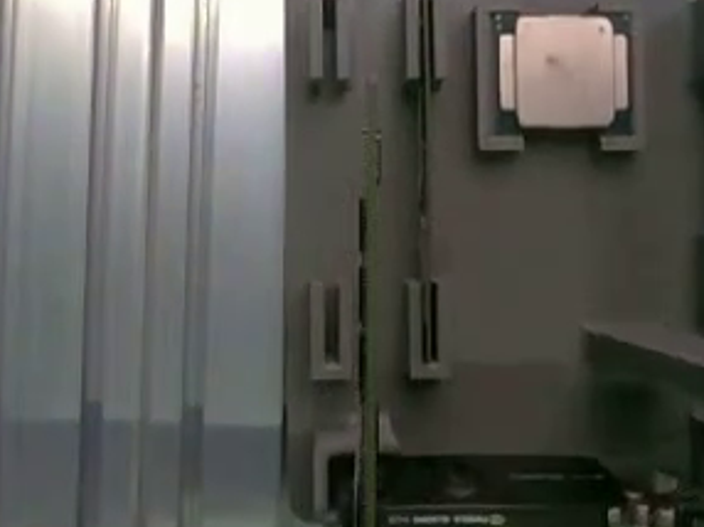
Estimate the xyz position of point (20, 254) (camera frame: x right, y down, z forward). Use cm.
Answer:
(-13.0, -0.3, 37.7)

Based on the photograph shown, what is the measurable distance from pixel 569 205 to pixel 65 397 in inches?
8.32

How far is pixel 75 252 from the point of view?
37.8 centimetres

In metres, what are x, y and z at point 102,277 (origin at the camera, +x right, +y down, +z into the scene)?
(-0.098, 0.005, 0.379)

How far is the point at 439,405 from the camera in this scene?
379 millimetres

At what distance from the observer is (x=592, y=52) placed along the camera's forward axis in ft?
1.21

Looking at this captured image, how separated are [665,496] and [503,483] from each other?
0.185 feet

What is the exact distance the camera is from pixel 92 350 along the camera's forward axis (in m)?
0.38

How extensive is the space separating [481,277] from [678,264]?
0.08m

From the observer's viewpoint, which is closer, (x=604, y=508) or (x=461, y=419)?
(x=604, y=508)

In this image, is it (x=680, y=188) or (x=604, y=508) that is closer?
(x=604, y=508)

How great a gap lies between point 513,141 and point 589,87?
36 mm

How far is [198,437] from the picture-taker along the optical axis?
15.01 inches

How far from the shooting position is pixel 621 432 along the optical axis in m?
0.39

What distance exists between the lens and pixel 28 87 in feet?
1.23

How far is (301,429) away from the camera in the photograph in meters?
0.38

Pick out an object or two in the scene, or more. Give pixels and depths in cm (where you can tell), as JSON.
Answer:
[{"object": "ram", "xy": [368, 358]}, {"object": "holder", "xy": [520, 333], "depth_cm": 38.2}]
